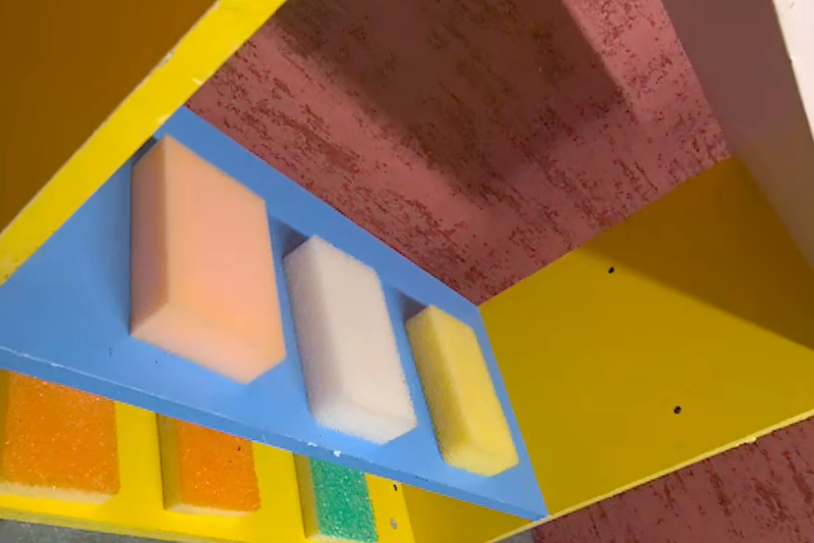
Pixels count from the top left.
Reading the image from its right edge, does the green sponge at (336, 500) come later than the pale pink sponge at (200, 233)? Answer in JSON.
Answer:
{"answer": "no"}
A list of the two items meant to run from right to left was accidentally written left to right. Which item heads that mistaken list, the green sponge at (336, 500) or the pale pink sponge at (200, 233)? Answer in JSON.
Answer:
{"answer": "the pale pink sponge"}
In a depth map from this camera where larger values mean farther, would the pale pink sponge at (200, 233) have a larger value than the green sponge at (336, 500)? Answer in JSON.
Answer:
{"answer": "no"}
If the robot must leave behind whichever item appears nearer the bottom of the photo, which of the green sponge at (336, 500) or the pale pink sponge at (200, 233) does it take? Answer in JSON.
Answer:
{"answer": "the pale pink sponge"}
